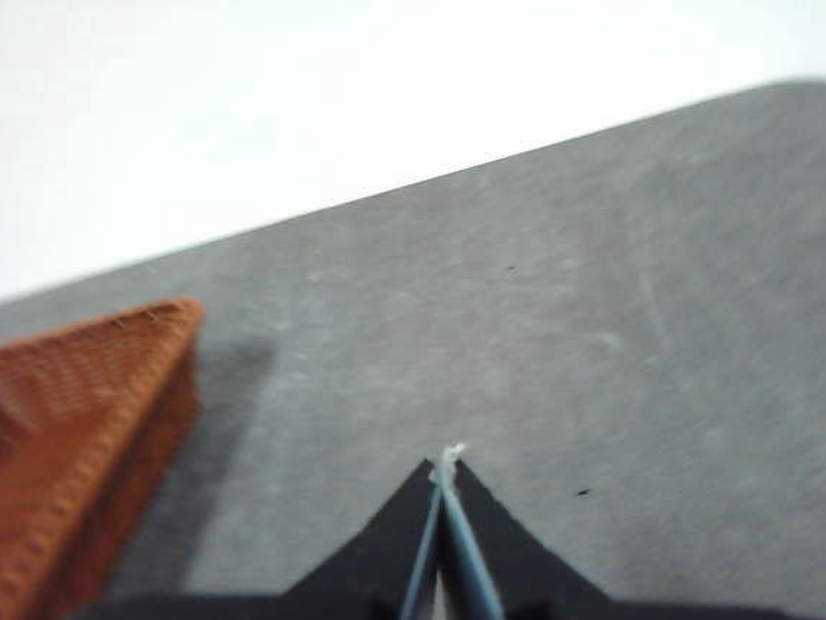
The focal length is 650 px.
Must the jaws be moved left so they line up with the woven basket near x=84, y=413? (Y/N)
Y
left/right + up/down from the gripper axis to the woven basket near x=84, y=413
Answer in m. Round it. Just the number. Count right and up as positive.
[-0.26, -0.14]
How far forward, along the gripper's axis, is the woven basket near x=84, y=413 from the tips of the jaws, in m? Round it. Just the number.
0.30
